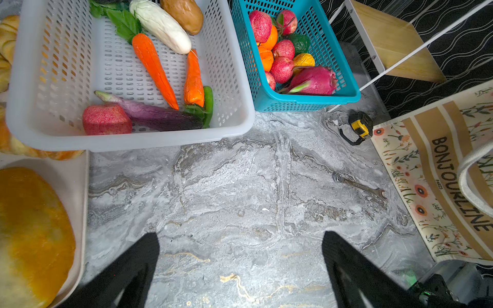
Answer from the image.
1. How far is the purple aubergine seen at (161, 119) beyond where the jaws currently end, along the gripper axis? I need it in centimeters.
19.8cm
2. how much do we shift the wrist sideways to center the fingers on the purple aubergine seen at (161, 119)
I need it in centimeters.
left by 12.2cm
